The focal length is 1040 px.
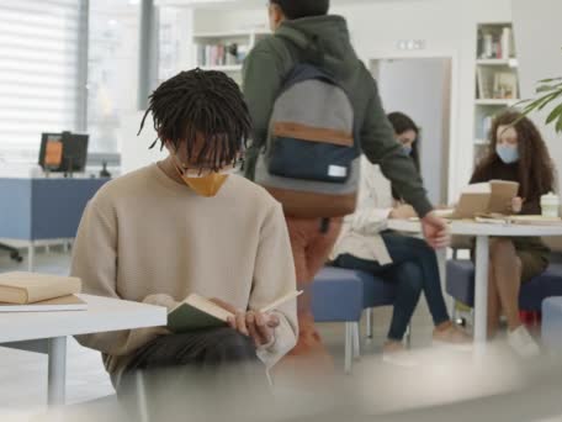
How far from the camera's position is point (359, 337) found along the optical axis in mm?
5458

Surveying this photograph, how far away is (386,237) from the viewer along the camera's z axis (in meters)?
5.40

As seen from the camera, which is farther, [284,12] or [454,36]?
[454,36]

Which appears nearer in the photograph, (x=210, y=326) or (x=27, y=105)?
(x=210, y=326)

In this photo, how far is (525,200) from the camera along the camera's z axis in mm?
5462

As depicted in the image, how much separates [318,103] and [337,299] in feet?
5.49

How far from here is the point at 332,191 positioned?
3.17 m

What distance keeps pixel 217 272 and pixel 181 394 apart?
194 centimetres

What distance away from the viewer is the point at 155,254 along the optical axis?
85.8 inches

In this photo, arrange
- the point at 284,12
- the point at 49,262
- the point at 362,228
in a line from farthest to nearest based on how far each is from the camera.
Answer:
the point at 49,262 > the point at 362,228 > the point at 284,12

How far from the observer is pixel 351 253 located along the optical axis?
5159mm

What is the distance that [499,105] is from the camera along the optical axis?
10202 millimetres

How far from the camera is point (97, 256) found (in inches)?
83.8

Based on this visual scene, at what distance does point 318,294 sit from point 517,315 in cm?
117

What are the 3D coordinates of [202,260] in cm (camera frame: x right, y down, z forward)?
(-16, 10, 218)

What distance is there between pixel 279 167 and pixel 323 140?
160mm

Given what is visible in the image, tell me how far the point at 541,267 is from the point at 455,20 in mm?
5407

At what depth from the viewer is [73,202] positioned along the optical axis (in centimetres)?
809

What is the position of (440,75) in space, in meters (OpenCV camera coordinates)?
(1.68, -1.42, 10.92)

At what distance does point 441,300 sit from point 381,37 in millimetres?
5933

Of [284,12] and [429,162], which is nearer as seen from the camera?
[284,12]

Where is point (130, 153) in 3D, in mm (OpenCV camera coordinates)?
(-1240, -471, 8630)

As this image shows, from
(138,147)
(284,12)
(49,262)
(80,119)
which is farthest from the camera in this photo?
(80,119)
